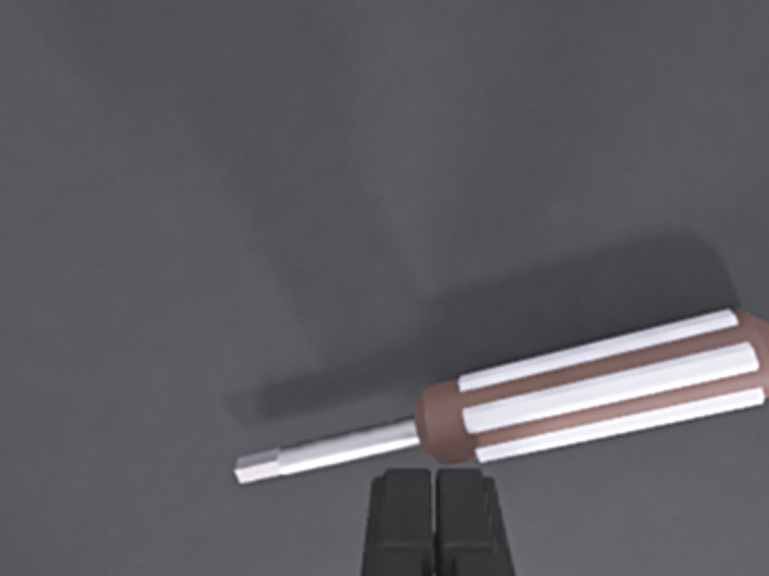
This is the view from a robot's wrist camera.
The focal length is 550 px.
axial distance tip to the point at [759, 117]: 1.4 cm
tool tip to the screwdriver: 3.0 cm
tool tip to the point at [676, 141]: 7.4 cm
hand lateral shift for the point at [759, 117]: 5.2 cm to the right
